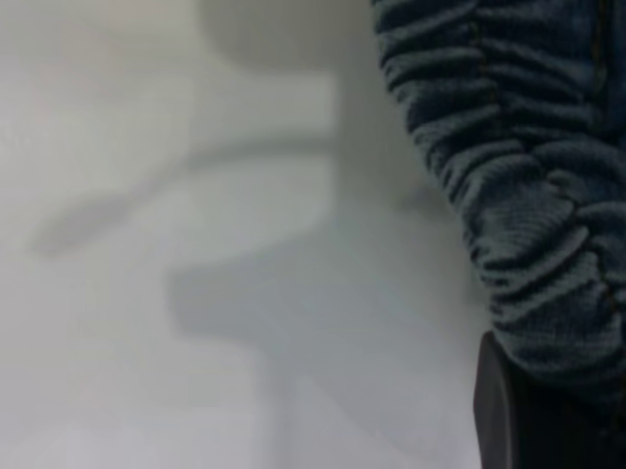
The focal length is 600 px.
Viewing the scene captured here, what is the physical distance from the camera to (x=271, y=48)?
12.4cm

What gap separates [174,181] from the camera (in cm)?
12.9

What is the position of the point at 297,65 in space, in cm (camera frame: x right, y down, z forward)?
(-0.4, -3.6, 12.4)

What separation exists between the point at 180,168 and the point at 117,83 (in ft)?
0.07

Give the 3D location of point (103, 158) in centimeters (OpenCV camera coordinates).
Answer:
(-4.6, -1.8, 12.8)

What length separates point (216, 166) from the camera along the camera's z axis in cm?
12.9

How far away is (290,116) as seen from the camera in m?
0.13

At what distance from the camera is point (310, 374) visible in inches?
5.46

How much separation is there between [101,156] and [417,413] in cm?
9.2

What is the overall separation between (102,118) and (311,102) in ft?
0.14

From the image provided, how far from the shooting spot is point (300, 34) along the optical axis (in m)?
0.12

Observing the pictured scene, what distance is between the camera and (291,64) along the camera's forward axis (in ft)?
0.41

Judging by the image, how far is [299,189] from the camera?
5.12 inches

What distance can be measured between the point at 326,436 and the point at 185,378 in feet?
0.12

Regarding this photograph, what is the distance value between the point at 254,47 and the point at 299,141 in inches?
0.83

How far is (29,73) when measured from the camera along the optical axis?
124 millimetres

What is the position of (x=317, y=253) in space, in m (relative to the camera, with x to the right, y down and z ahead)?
(0.000, 0.003, 0.133)

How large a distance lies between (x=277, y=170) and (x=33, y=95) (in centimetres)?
5.2
